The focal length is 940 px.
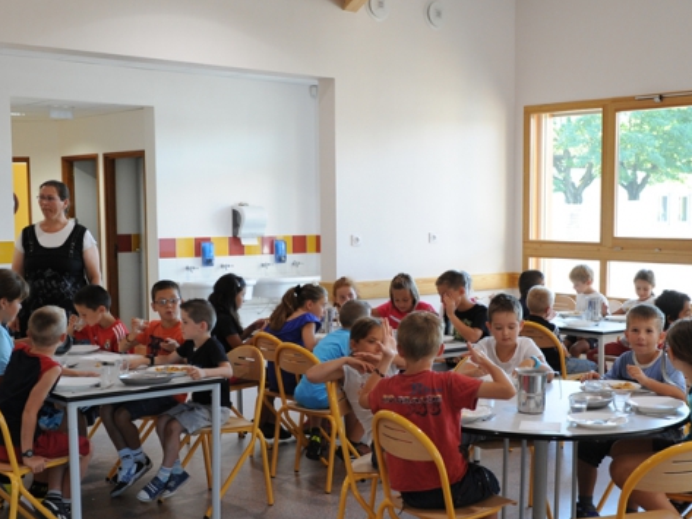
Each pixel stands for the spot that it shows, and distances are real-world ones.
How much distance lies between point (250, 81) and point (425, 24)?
255 cm

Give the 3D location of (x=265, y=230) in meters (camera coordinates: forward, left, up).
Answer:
(10.37, 0.87, 0.32)

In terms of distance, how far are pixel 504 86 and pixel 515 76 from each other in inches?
7.1

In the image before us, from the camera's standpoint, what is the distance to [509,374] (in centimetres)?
423

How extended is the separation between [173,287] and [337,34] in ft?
11.0

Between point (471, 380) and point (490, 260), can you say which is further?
point (490, 260)

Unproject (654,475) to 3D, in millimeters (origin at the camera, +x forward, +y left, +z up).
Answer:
(2780, -936, -657)

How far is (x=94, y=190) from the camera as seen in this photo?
1105cm

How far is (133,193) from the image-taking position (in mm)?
10735

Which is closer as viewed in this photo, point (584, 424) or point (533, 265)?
point (584, 424)

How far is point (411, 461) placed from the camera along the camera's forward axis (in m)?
3.26

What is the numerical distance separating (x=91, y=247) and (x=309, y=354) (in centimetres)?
166

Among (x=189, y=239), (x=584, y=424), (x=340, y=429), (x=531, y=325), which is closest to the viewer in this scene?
(x=584, y=424)

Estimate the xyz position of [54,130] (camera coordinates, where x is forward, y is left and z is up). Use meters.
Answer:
(11.39, 3.40, 1.50)

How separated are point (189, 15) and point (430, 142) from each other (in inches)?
99.7

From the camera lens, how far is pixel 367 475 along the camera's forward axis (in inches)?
146

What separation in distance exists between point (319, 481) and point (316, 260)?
5.94 m

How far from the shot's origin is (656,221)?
26.9ft

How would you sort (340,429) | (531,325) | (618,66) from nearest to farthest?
(340,429) < (531,325) < (618,66)

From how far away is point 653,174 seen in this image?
26.9 ft

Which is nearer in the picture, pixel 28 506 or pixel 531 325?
pixel 28 506

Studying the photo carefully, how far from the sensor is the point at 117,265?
10.9 m

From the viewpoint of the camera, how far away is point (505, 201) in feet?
30.3
